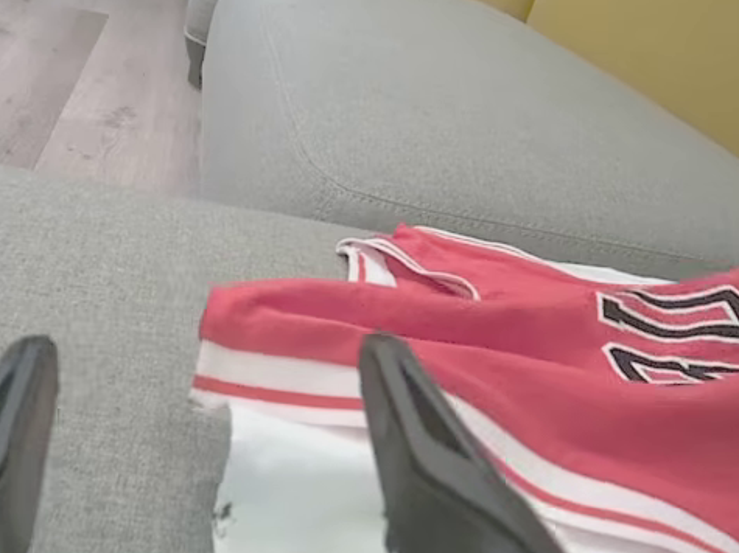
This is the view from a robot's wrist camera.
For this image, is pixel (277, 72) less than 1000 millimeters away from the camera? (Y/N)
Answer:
Y
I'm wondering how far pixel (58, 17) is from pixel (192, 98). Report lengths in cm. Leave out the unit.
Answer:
61
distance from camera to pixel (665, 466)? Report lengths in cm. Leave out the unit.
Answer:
24
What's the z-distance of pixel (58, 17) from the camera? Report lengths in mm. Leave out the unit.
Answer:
1973
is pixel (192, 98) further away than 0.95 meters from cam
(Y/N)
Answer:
Y
